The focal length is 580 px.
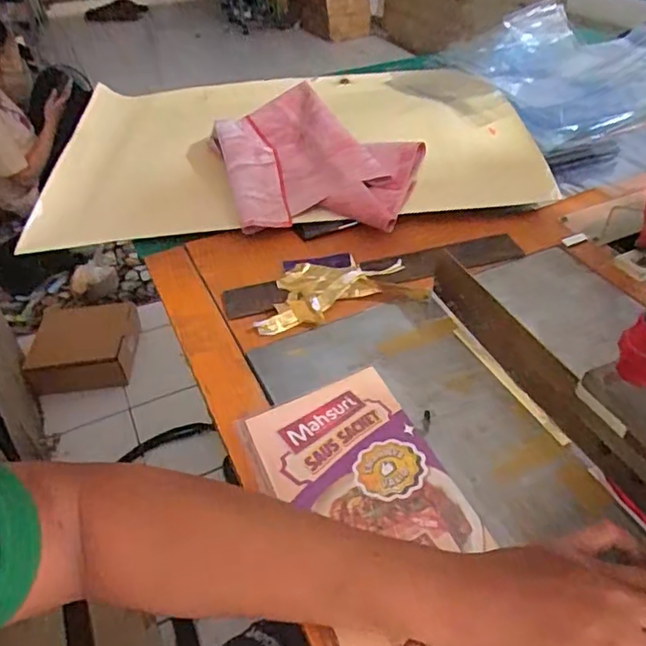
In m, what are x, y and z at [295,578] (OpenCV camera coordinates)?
(-0.016, 0.153, 0.350)

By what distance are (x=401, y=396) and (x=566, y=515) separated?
160mm

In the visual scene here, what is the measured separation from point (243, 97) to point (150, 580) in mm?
911

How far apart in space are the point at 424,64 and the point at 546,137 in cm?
34.7

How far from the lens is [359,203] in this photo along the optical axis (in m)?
0.729

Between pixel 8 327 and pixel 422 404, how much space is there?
6.325 feet

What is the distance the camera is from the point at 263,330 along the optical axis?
59.1 centimetres

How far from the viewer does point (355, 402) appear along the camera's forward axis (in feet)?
1.631

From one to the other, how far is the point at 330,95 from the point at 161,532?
878mm

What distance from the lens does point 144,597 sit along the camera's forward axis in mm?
362

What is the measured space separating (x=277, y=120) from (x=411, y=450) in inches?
23.79

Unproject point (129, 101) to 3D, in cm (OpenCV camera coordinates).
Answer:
(-36.2, -41.5, 110.3)

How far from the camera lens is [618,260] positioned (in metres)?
0.645

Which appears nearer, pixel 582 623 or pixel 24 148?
pixel 582 623

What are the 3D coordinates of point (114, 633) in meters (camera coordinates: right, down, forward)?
(-0.417, 0.622, 1.182)

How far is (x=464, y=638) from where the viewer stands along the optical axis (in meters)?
0.312

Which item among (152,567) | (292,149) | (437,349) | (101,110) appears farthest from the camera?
(101,110)

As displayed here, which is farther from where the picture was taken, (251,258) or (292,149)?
(292,149)

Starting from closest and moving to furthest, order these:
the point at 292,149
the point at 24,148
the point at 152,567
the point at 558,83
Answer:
the point at 152,567
the point at 292,149
the point at 558,83
the point at 24,148

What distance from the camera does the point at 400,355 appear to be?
1.833 ft

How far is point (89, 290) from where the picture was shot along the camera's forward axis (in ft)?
7.132

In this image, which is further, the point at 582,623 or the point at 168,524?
the point at 168,524

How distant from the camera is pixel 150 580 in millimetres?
360
